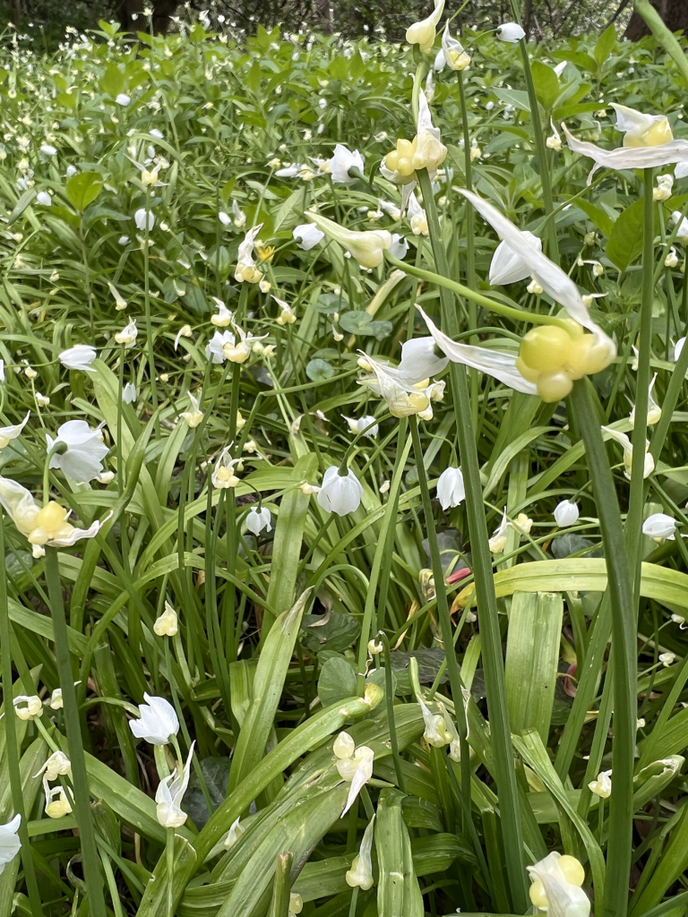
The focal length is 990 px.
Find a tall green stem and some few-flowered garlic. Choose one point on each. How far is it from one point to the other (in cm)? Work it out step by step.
Tall green stem: at (484, 581), depth ≈ 22.9 cm
Few-flowered garlic: at (362, 862), depth ≈ 25.6 cm
Difference across the image ≈ 8.1 cm
Depth difference = 25.6 - 22.9 = 2.7 cm
Total distance = √(difference across the image² + depth difference²) = √(8.1² + 2.7²) = 8.5 cm
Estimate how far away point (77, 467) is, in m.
0.32
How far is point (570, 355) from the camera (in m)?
0.16
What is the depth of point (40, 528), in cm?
19.9
